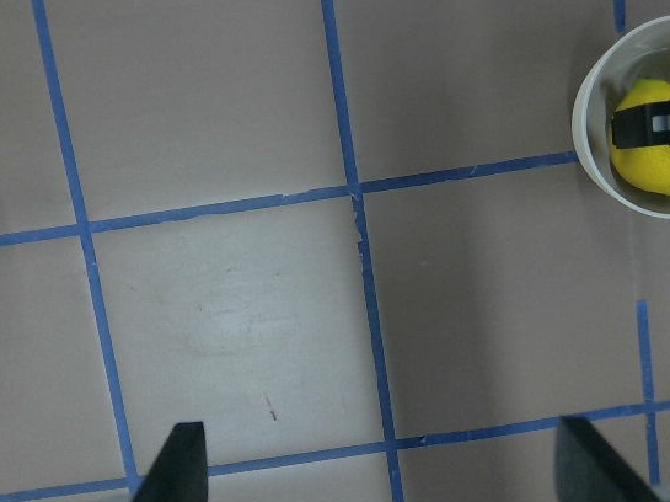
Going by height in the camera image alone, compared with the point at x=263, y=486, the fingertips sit higher.
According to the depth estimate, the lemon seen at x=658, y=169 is 43.4 centimeters from the camera.
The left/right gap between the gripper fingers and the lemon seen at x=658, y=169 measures 23.4 centimeters to the right.
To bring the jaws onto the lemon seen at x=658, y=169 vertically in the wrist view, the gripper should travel 6.9 centimeters up.
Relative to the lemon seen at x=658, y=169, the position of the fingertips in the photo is lower.
